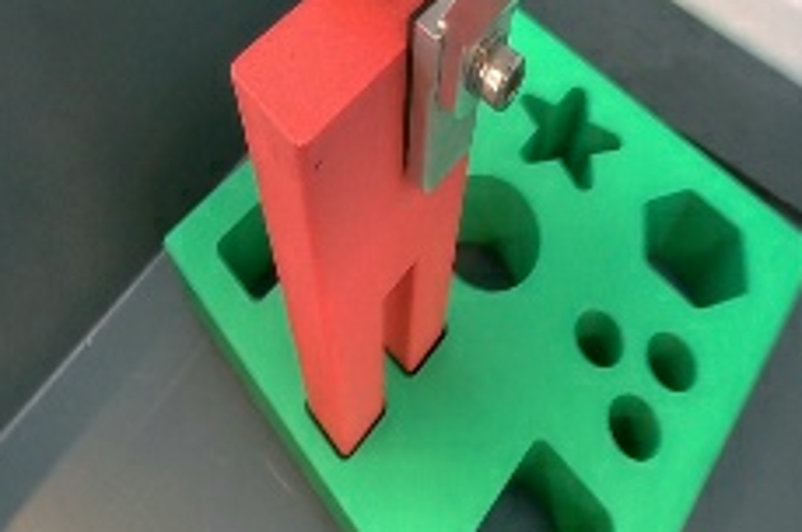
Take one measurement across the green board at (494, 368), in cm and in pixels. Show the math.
Actual span ≈ 24.2 cm
Edges: (318, 483), (755, 199)
Apparent span = √((755 - 318)² + (483 - 199)²) = 521 px
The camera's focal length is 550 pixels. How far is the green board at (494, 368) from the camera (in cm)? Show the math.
Distance from the camera = focal length · actual span / apparent span = 550 · 24.2 / 521 = 25.5 cm
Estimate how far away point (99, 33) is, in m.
0.27
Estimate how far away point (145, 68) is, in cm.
29.1
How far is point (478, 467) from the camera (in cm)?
22.2
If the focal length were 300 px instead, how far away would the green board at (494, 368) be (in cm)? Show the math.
Distance from the camera = focal length · actual span / apparent span = 300 · 24.2 / 521 = 13.9 cm
